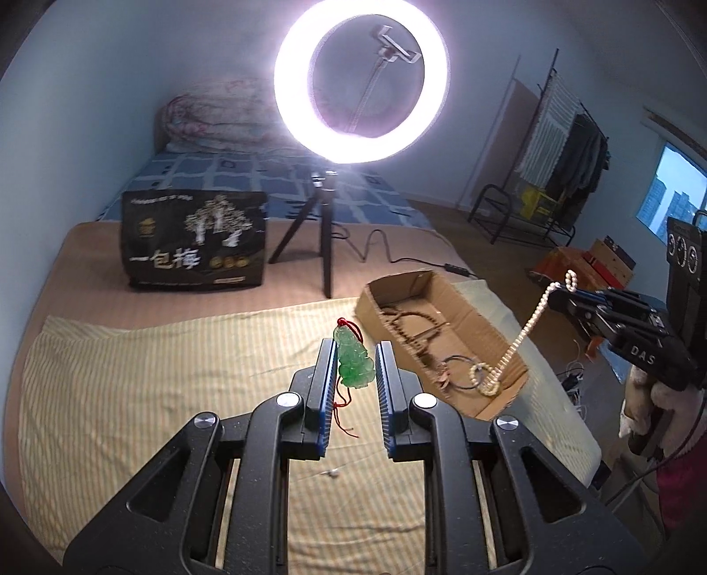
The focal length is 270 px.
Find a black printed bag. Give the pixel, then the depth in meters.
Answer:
(195, 241), 0.345 meters

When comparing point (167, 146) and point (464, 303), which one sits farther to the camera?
point (167, 146)

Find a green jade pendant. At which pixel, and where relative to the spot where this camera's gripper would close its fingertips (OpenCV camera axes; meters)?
(355, 362), offset (0.000, 0.001, -0.017)

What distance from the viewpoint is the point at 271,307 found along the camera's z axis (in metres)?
0.404

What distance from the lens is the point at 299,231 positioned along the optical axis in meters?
0.594

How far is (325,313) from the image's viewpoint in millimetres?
420

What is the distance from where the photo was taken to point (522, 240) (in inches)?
85.72

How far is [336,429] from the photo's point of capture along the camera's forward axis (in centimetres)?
28.1

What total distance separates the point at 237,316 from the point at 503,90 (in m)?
2.397

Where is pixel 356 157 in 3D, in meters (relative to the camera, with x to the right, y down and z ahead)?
(0.003, -0.178, 0.370)

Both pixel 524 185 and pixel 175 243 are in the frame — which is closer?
pixel 175 243

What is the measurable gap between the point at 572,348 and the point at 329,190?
1517mm

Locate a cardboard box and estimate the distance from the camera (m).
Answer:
(471, 326), 0.436 m

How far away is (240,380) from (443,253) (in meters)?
0.601

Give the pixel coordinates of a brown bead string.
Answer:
(411,323)

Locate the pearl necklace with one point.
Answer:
[517, 338]

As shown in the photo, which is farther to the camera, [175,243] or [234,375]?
[175,243]

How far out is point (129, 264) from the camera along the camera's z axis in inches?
11.91

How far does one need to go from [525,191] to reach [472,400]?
7.227 ft

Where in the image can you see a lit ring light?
(360, 84)

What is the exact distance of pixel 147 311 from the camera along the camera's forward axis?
31.4cm

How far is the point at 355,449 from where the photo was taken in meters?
0.267

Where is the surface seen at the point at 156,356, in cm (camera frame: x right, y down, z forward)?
(-25.1, 9.8, 26.9)
